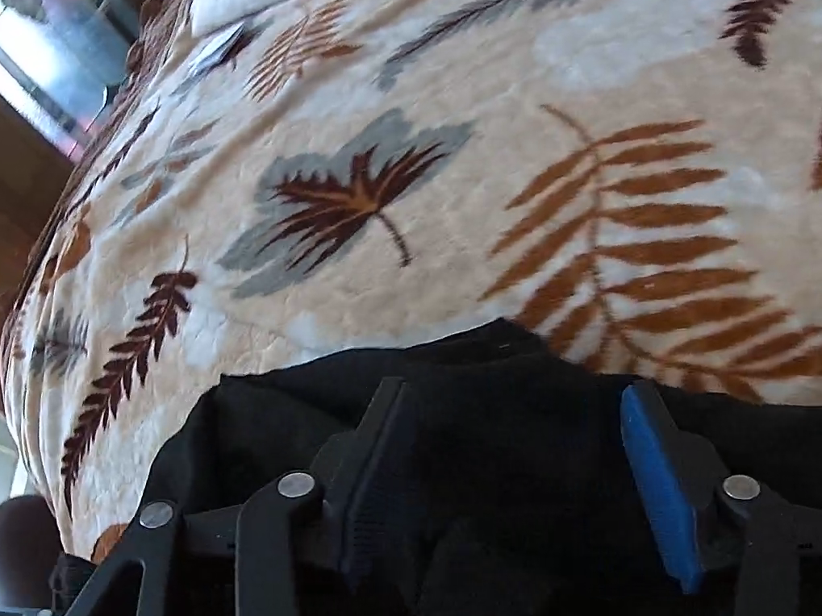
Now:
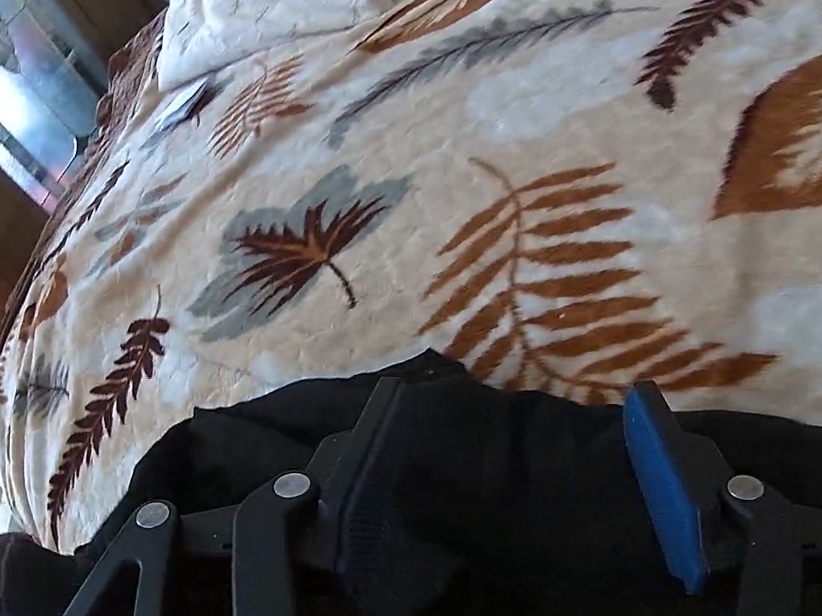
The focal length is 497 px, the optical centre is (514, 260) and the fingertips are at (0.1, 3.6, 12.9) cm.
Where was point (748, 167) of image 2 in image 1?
out of view
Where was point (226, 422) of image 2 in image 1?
[257, 393]
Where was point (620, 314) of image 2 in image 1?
[715, 288]
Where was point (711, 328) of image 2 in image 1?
[812, 309]
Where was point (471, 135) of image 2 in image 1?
[540, 80]
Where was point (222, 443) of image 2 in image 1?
[252, 416]
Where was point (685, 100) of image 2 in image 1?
[775, 59]
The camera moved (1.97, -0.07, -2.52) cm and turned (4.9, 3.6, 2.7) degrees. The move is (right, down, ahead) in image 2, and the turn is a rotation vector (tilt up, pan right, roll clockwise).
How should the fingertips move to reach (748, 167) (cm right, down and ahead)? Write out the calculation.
Same point in image 1: out of view, so can't triangulate
Depth ≈ 21.8 cm
Right of the camera ≈ 11.3 cm
Down from the camera ≈ -4.5 cm
From the fingertips = (right, down, depth) − fingertips = (11.3, -4.5, 21.8) − (0.1, 3.6, 12.9) = (11.2, -8.1, 8.9) cm
Between the fingers? no
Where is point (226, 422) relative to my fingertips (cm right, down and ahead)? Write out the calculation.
Same point in image 1: (257, 393)
Lens distortion: too large to triangulate
Depth ≈ 17.4 cm
Right of the camera ≈ -12.0 cm
Down from the camera ≈ 6.7 cm
From the fingertips = (right, down, depth) − fingertips = (-12.0, 6.7, 17.4) − (0.1, 3.6, 12.9) = (-12.1, 3.1, 4.5) cm
Between the fingers? no
